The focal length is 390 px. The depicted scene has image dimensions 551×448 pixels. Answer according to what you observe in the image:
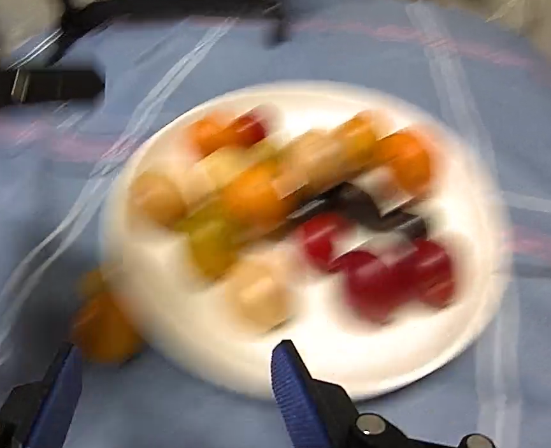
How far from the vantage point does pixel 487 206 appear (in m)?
0.238

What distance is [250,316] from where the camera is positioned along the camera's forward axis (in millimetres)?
194

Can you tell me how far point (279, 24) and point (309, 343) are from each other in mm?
433

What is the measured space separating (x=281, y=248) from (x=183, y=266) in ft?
0.204

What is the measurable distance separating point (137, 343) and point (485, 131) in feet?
1.144

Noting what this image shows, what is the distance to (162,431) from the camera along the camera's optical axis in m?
0.172

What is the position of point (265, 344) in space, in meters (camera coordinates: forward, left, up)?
(0.204, 0.004, -0.064)

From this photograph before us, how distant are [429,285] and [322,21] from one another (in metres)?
0.453

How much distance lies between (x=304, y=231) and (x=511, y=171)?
0.707ft

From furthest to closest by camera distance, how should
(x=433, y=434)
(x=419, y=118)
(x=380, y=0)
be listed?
(x=380, y=0), (x=419, y=118), (x=433, y=434)

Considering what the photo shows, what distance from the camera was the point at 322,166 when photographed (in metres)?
0.224

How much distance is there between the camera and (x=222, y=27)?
521mm

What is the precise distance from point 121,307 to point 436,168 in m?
0.222

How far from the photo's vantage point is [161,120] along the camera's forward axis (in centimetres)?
35.1

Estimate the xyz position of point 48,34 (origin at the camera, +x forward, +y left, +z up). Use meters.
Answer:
(0.558, 0.382, 0.353)

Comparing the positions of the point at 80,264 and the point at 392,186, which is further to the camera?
the point at 392,186

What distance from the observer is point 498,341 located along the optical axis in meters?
0.205

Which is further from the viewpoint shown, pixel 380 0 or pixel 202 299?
pixel 380 0

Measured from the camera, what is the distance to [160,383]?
19.0 centimetres

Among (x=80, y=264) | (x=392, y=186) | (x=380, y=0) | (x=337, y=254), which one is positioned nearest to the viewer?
(x=337, y=254)

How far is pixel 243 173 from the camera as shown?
0.228 metres

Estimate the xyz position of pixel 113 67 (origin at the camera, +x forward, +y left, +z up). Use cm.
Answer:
(43.7, 19.4, 20.2)

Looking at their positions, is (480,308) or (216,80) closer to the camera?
(480,308)
